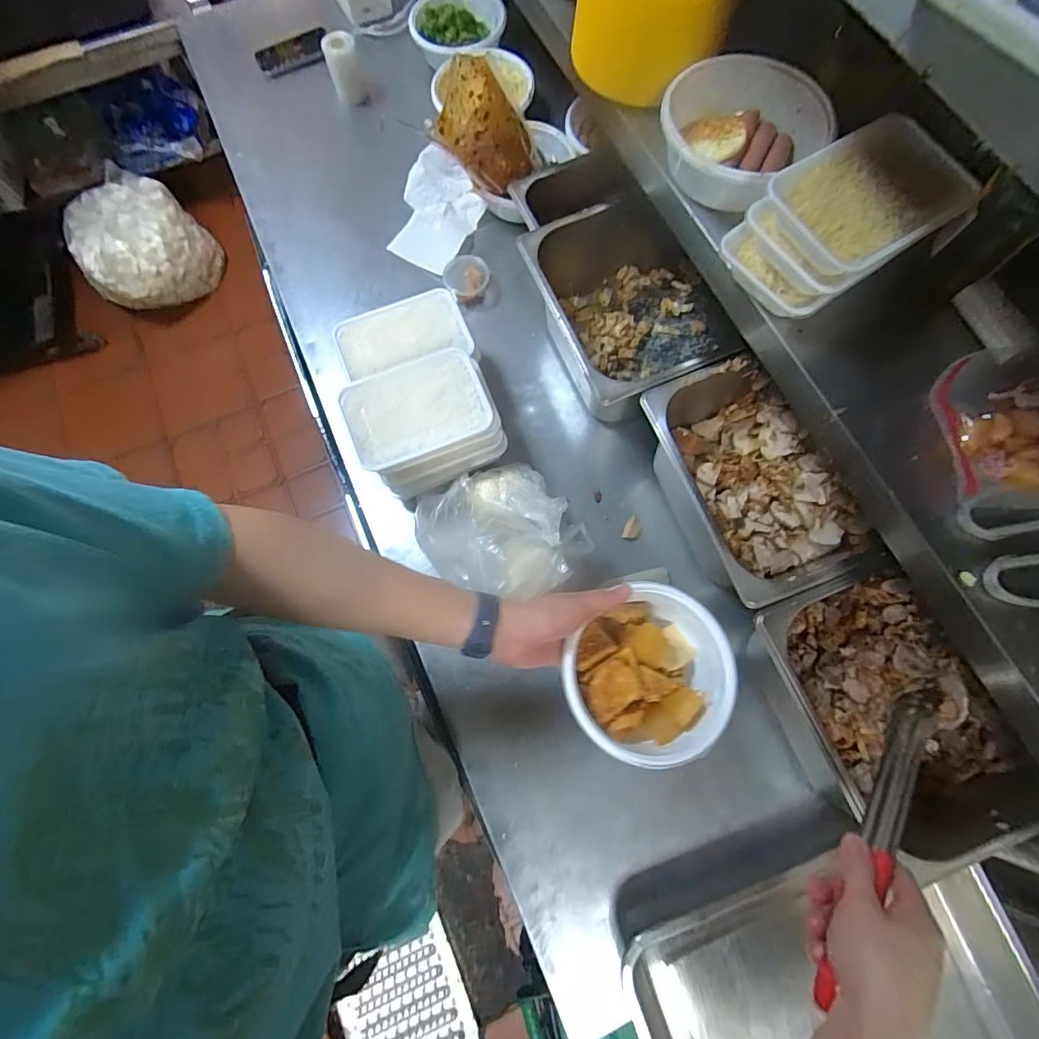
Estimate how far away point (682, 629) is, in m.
0.471
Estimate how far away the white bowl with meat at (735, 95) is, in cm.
51.9
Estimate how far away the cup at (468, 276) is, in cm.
79.1
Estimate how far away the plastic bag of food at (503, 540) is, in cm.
62.0
